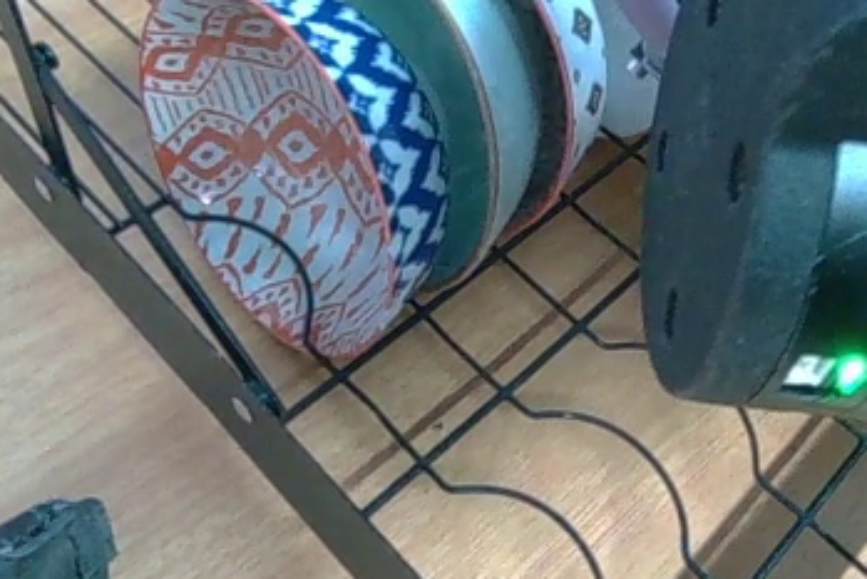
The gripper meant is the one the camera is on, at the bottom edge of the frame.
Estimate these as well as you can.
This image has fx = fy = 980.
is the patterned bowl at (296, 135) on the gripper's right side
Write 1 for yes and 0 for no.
0
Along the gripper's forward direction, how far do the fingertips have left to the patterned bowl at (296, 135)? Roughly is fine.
The patterned bowl at (296, 135) is 9 in ahead.
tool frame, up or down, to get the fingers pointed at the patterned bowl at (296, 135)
Shift down.
